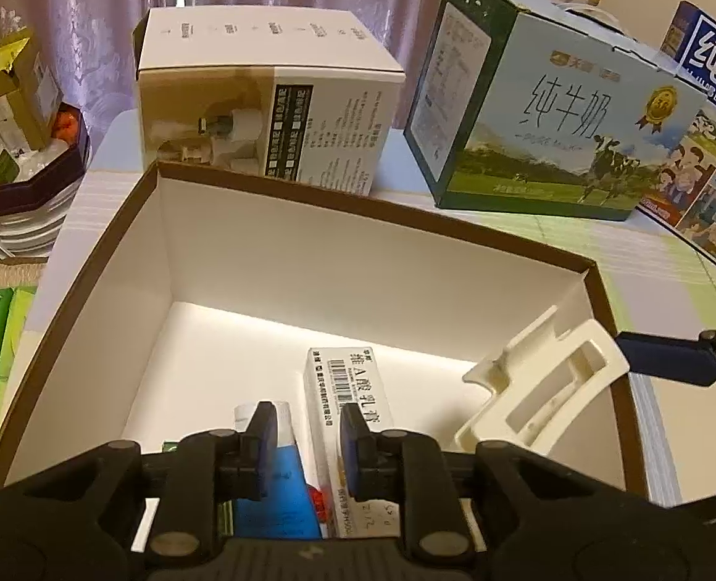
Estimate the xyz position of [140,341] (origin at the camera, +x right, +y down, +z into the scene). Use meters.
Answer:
(-0.117, 0.027, 0.228)

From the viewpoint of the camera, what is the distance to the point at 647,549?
2.00 inches

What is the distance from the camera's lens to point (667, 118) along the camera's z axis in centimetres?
35.3

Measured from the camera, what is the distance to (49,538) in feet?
0.16

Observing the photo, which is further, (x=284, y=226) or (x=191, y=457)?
(x=284, y=226)

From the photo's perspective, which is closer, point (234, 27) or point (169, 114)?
point (169, 114)

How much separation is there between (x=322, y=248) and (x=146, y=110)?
14.1 cm

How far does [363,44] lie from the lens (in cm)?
30.0

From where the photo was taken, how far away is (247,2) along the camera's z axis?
1004 mm

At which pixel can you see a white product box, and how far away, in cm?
(274, 101), 27.1 cm

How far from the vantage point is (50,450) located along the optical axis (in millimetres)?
137

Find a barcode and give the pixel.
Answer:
[348,397]

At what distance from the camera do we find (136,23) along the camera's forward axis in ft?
3.21

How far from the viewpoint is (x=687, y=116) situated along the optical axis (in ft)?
1.16

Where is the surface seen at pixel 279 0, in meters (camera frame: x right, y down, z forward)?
(-0.185, -0.757, 1.010)

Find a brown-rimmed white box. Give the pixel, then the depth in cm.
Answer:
(373, 206), 21.6 cm

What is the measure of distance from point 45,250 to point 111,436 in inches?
28.25

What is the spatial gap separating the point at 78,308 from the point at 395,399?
19.0cm

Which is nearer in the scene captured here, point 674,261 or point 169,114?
point 169,114

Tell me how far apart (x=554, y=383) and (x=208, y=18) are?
12.79 inches
